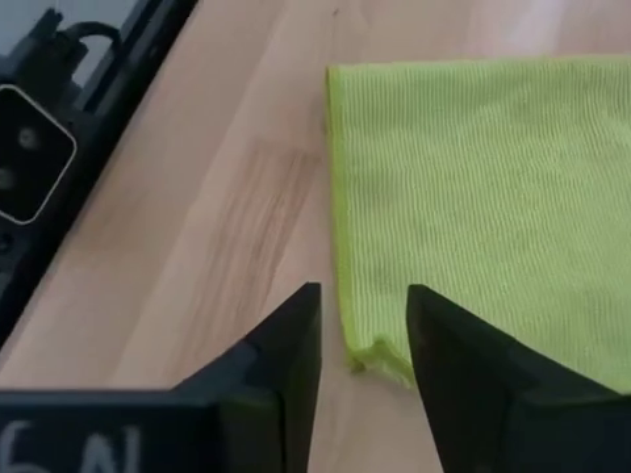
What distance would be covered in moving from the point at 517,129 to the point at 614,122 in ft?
0.157

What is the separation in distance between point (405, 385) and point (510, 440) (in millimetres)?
111

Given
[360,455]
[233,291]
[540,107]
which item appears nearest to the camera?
[360,455]

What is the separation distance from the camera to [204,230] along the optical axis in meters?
0.188

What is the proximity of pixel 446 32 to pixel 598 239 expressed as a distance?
127 millimetres

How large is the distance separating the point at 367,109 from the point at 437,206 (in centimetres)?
5.8

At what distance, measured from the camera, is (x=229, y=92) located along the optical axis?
0.211 m

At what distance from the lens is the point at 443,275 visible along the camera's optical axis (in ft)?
0.579

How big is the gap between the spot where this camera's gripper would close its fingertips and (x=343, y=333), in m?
0.063

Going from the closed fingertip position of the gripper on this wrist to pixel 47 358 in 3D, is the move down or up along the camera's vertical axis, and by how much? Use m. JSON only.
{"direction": "down", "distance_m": 0.030}

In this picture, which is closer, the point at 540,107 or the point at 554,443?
the point at 554,443

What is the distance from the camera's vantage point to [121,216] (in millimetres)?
191

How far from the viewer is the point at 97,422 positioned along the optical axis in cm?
3.4

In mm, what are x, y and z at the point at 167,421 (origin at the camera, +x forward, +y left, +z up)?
(34, 12, -15)

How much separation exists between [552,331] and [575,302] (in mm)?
16

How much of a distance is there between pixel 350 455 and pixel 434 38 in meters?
0.199

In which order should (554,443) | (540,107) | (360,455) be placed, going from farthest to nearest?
(540,107), (360,455), (554,443)

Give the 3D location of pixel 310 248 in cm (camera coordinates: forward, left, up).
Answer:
(18.3, 0.2, -0.5)

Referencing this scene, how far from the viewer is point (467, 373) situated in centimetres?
6.9

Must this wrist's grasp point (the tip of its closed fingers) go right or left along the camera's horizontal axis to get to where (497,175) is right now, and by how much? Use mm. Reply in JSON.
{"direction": "right", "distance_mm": 69}

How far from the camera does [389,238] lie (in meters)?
0.183

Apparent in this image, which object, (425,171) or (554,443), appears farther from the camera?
(425,171)

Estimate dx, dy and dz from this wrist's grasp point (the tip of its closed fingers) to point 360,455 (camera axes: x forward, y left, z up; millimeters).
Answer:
(47, -3, -62)

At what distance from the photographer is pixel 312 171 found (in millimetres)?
195

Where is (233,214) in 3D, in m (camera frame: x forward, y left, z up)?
(0.190, 0.036, 0.010)

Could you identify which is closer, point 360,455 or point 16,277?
point 360,455

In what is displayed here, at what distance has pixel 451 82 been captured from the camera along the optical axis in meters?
0.207
